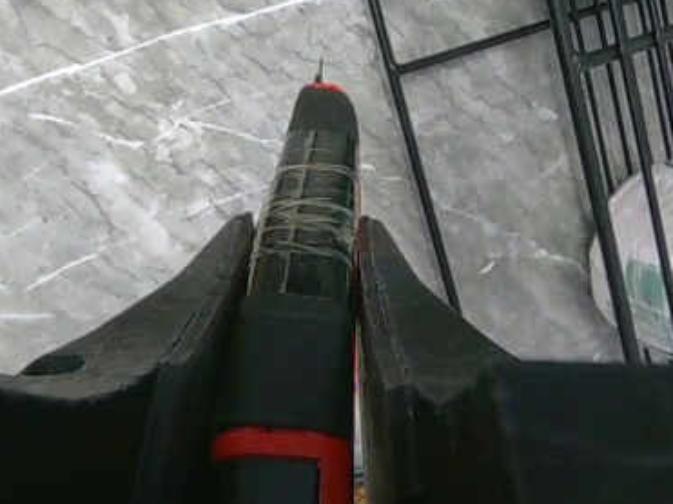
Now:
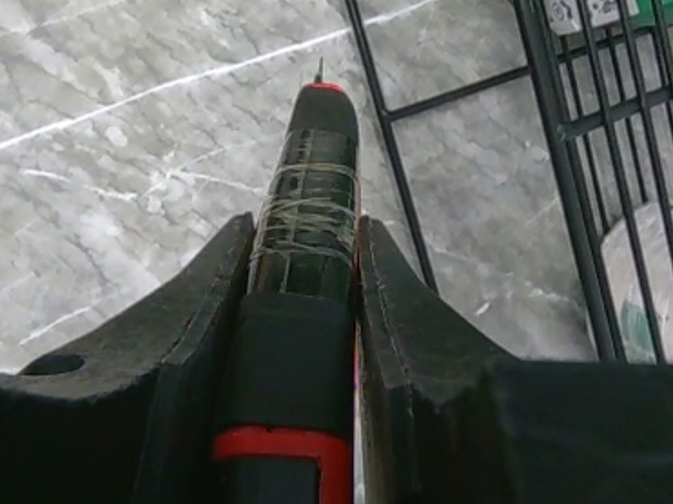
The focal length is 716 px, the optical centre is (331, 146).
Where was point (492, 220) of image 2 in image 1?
[498, 179]
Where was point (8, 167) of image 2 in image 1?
[16, 111]
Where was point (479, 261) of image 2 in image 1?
[485, 220]
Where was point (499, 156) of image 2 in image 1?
[506, 115]
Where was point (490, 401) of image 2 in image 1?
on the gripper
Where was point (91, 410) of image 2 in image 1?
on the gripper
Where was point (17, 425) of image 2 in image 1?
on the gripper
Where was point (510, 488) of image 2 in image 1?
on the gripper
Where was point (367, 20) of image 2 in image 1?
out of view
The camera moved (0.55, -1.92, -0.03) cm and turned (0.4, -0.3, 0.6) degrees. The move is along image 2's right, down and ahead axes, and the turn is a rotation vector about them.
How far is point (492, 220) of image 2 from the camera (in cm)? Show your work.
Same point in image 1: (498, 179)
Lens distortion: small
Corrected for the turn = (498, 179) rotated by (-0.4, 0.3, -0.6) degrees = (502, 182)
Shift in y = 182 − 220 = -38 px
Pixels from centre = 182 − 146 = 36 px
Depth = (focal length × move down − pixels from centre × move ahead) / shift = (716 × (-1.92) − 36 × (-0.03)) / (-38) = (-1374.72 − (-1.08)) / (-38) = -1373.64 / (-38) = 36.1 cm
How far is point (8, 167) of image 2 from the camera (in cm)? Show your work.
Same point in image 1: (16, 111)
Lens distortion: small
Corrected for the turn = (16, 111) rotated by (-0.4, 0.3, -0.6) degrees = (20, 119)
Shift in y = 119 − 167 = -48 px
Pixels from centre = 119 − 146 = -27 px
Depth = (focal length × move down − pixels from centre × move ahead) / shift = (716 × (-1.92) − (-27) × (-0.03)) / (-48) = (-1374.72 − 0.81) / (-48) = -1375.53 / (-48) = 28.7 cm
